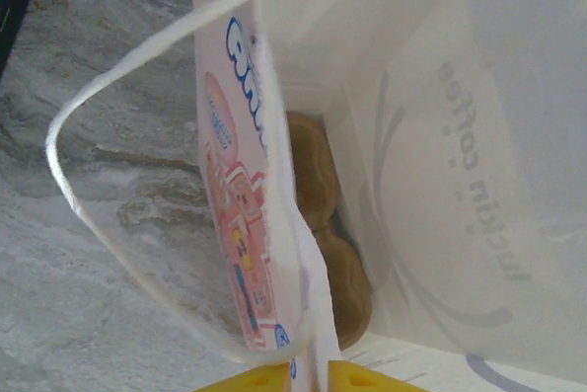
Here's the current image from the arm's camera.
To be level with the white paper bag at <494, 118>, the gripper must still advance 11 cm.
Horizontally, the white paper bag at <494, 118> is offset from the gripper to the right.
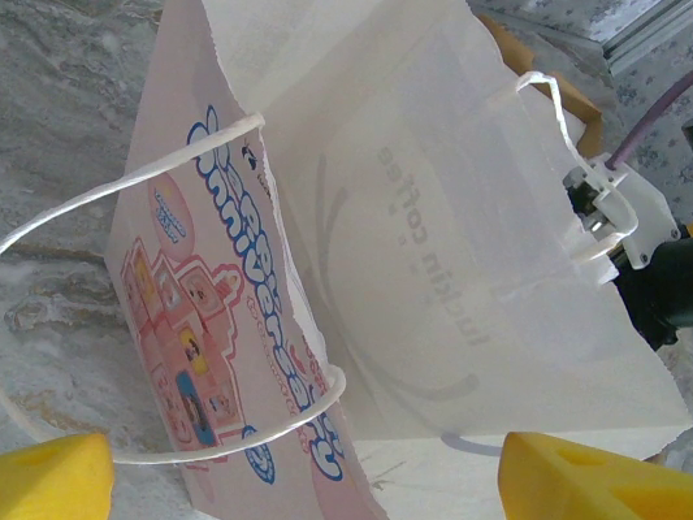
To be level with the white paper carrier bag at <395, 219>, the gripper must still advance 19 cm.
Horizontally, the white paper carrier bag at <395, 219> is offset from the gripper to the right.
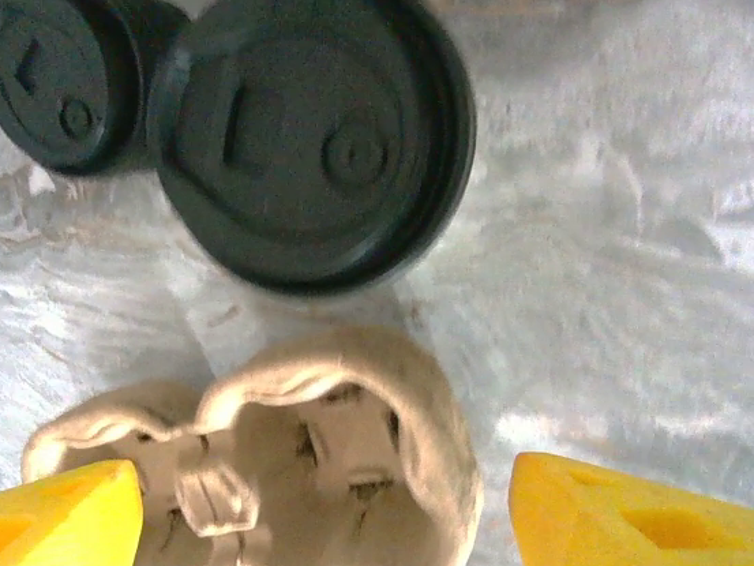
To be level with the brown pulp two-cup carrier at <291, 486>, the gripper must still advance 11 cm.
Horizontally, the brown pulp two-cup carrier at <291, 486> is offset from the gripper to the left.
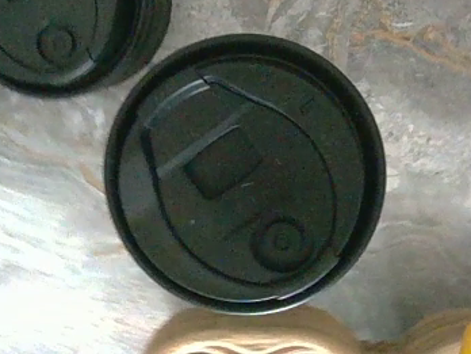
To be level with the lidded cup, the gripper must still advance 7 cm.
